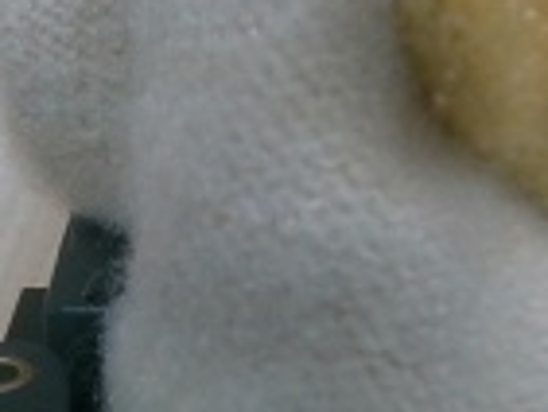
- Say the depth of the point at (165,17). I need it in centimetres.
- 6.6 centimetres
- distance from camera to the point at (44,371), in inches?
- 3.1 inches
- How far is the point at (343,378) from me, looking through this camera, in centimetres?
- 6.5 centimetres
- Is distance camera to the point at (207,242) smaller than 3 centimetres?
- no
